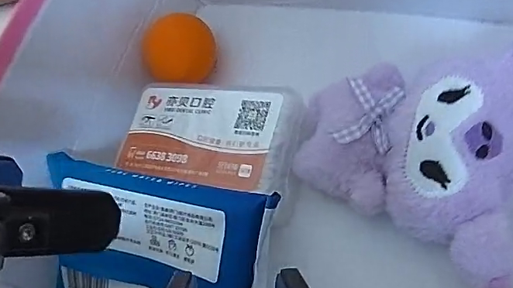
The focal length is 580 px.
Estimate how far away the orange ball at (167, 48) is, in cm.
31.6
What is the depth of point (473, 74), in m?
0.214
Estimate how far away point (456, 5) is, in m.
0.258
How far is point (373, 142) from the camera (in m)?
0.226
